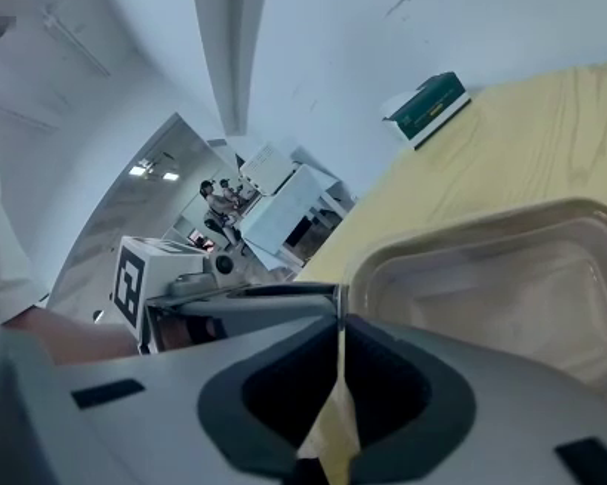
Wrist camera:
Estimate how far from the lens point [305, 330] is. 9.7 centimeters.
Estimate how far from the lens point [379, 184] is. 40.8 centimeters.
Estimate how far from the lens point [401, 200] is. 31.9 centimeters.
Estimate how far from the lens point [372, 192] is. 40.9 centimeters.
